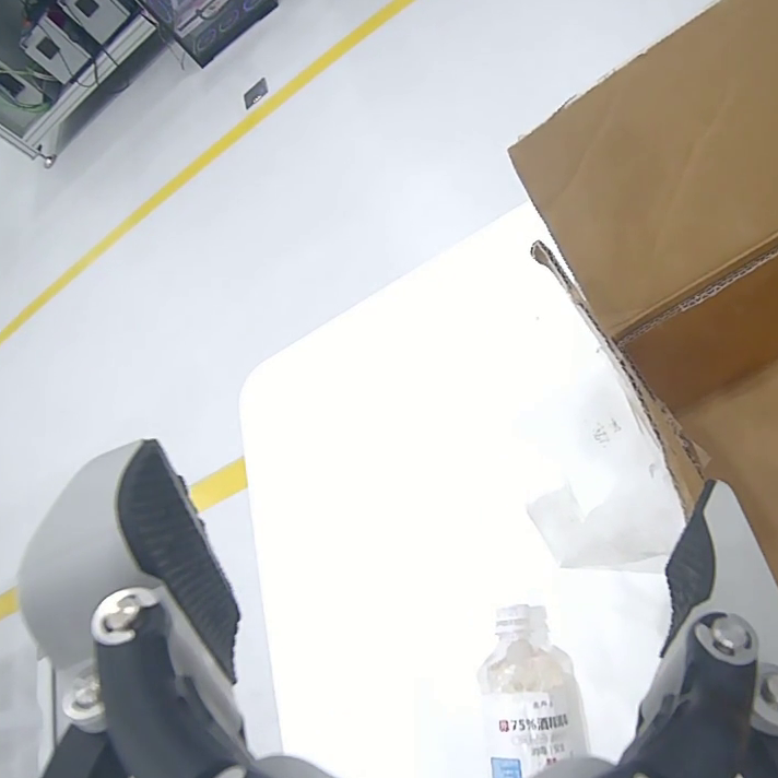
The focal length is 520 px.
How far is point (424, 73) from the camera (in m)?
1.665
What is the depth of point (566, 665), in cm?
42.4
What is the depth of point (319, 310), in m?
1.573
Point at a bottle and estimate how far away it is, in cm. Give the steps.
Pixel: (530, 700)
Edges: (482, 701), (577, 686)
Apparent span = √((577 - 482)² + (701 - 686)²) = 96 px
Physical span ≈ 8.2 cm
Distance = focal length · physical span / apparent span = 520 · 8.2 / 96 = 44.4 cm
